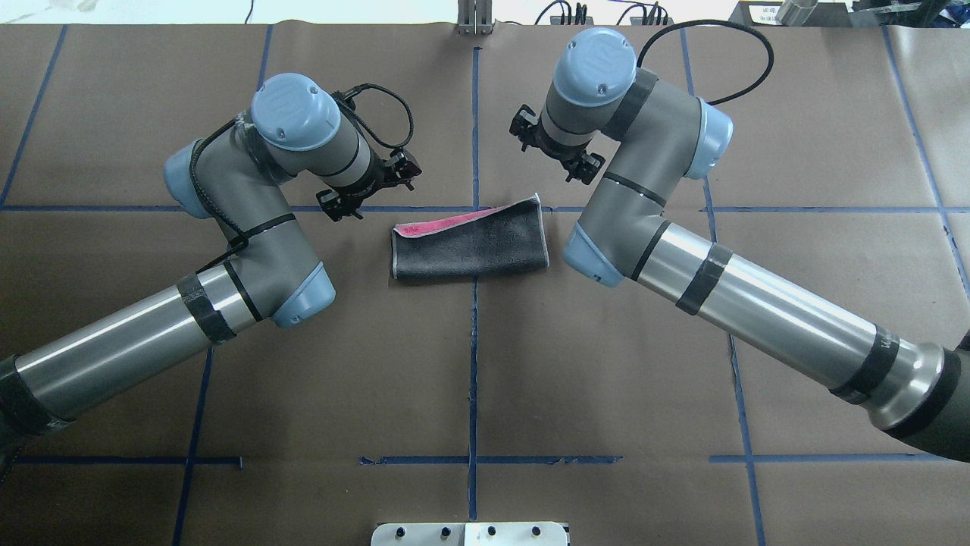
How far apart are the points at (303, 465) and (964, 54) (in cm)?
139.9
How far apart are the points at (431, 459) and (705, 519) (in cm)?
38.9
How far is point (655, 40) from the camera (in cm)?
102.5
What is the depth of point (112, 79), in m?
0.98
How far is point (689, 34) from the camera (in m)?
1.04
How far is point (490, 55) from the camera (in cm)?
101.8
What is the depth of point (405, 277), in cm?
84.5
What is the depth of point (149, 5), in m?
1.19
